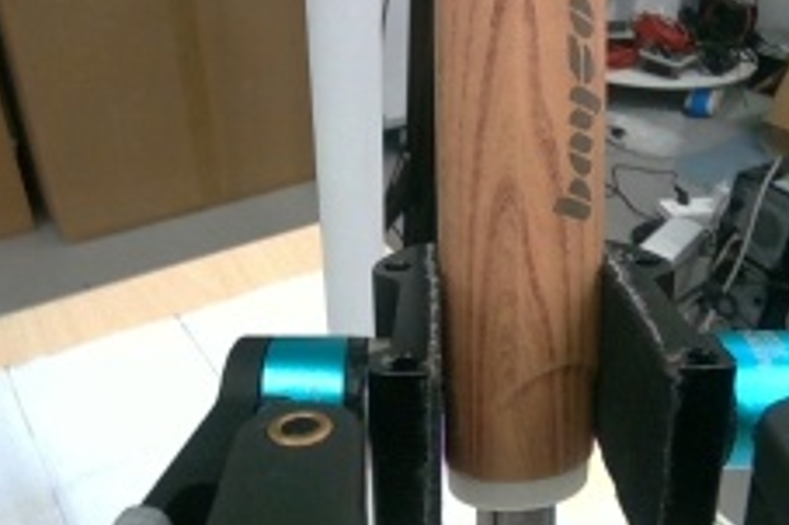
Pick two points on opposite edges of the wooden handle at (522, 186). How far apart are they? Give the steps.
Physical span ≈ 2.0 cm
Opposite edges: (439, 186), (599, 186)
Span in pixels = 599 - 439 = 160 px
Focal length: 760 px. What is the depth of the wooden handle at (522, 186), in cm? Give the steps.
Depth = focal length × physical span / span in pixels = 760 × 2.0 / 160 = 9.5 cm
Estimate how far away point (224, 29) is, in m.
1.82
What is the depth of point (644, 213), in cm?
220.0
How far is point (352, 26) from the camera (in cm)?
18.8
